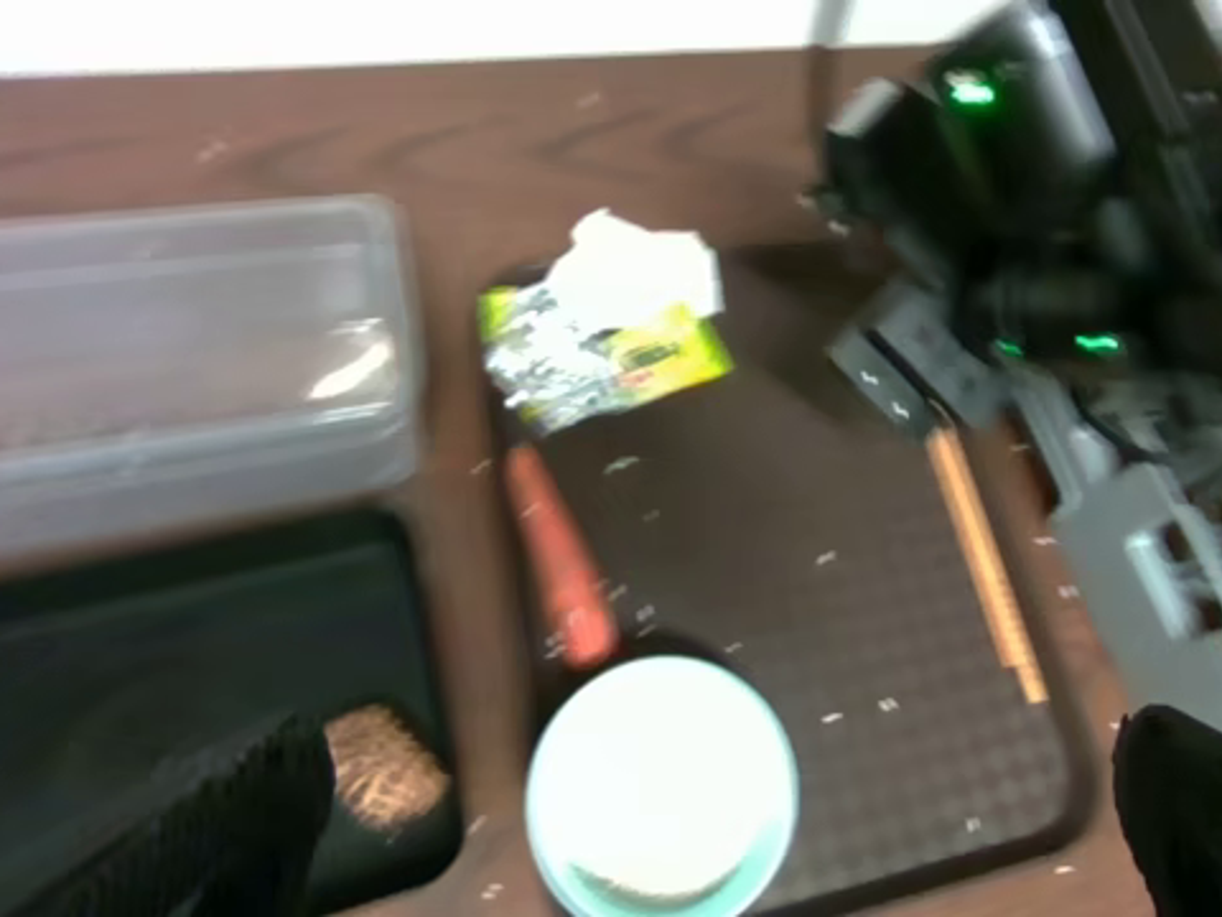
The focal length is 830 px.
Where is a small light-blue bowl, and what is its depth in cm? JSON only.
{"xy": [660, 673], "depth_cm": 39.8}
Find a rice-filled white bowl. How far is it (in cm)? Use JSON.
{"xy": [660, 775], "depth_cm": 40.7}
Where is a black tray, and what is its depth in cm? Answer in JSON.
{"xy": [90, 671], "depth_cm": 39.6}
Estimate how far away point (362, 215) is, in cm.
42.9
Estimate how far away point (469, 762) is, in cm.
40.9
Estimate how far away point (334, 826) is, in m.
0.384
